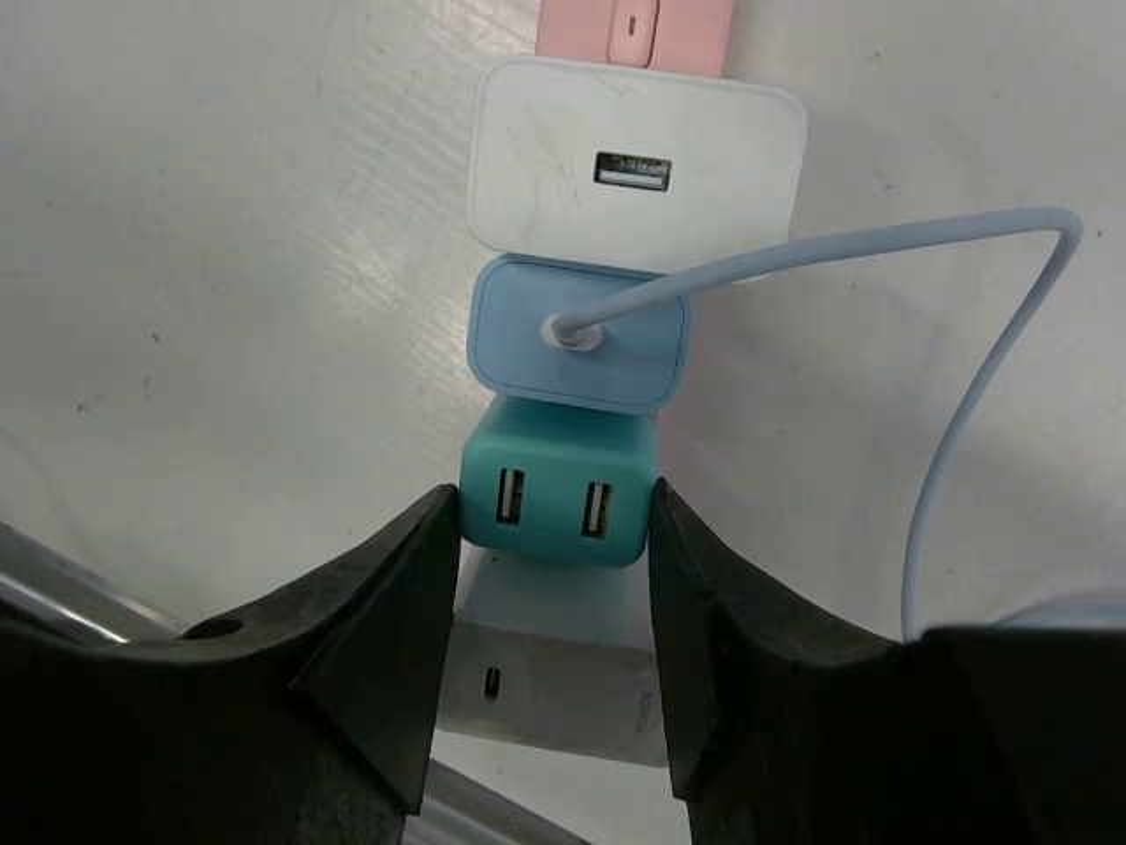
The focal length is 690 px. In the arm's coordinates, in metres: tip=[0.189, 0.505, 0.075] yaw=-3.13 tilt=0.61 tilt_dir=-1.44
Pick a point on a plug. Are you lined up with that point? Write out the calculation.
Plug: at (556, 476)
Spot straight below the gripper: (552, 504)
Gap right in the picture ≈ 0.002 m
Gap up in the picture ≈ 0.011 m
Picture right, in the arm's axes = (cos(yaw), sin(yaw)) = (cos(-3.13), sin(-3.13)) = (-1.000, -0.012)
Picture up, in the arm's axes = (-sin(yaw), cos(yaw)) = (0.012, -1.000)
Move = gap right × picture right + gap up × picture up = 0.002 × (-1.000, -0.012) + 0.011 × (0.012, -1.000) = (-0.002, -0.011) m
New position = tip + move = (0.189, 0.505) + (-0.002, -0.011) = (0.187, 0.494) m
Length of the move = √((-0.002)² + (-0.011)²) = 0.011 m
Lined up (within 0.02 m)? 0.011 < 0.02, so yes
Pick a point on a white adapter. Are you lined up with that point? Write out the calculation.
White adapter: at (607, 166)
Spot straight below the gripper: (552, 504)
Gap right in the picture ≈ 0.012 m
Gap up in the picture ≈ 0.067 m
Picture right, in the arm's axes = (cos(yaw), sin(yaw)) = (cos(-3.13), sin(-3.13)) = (-1.000, -0.012)
Picture up, in the arm's axes = (-sin(yaw), cos(yaw)) = (0.012, -1.000)
Move = gap right × picture right + gap up × picture up = 0.012 × (-1.000, -0.012) + 0.067 × (0.012, -1.000) = (-0.011, -0.067) m
New position = tip + move = (0.189, 0.505) + (-0.011, -0.067) = (0.178, 0.438) m
Length of the move = √((-0.011)² + (-0.067)²) = 0.068 m
Lined up (within 0.02 m)? 0.068 ≥ 0.02, so no
